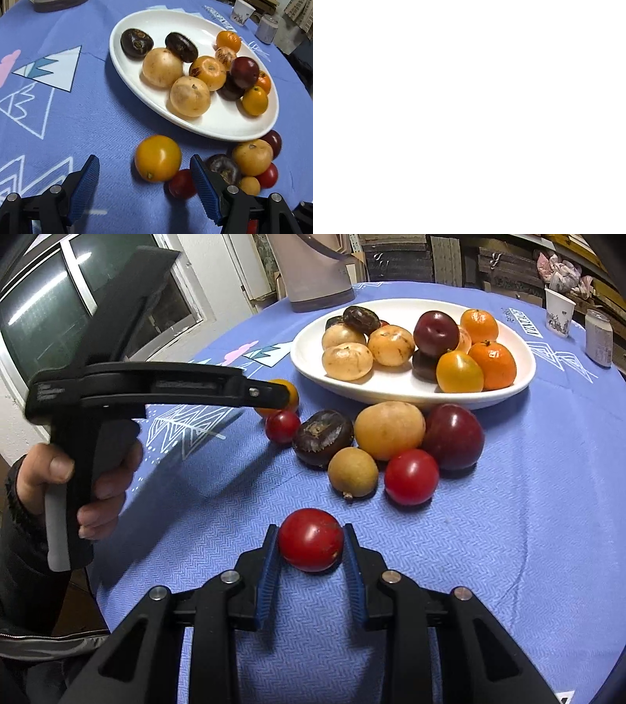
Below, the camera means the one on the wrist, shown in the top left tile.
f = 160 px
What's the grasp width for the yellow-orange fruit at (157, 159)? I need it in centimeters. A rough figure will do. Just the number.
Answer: 4
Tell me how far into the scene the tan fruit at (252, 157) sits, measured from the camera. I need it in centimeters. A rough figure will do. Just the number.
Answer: 13
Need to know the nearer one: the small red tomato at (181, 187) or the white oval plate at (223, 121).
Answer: small red tomato
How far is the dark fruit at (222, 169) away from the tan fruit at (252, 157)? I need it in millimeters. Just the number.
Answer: 33
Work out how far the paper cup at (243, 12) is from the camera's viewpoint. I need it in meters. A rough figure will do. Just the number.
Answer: 0.36
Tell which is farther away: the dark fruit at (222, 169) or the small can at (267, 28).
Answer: small can
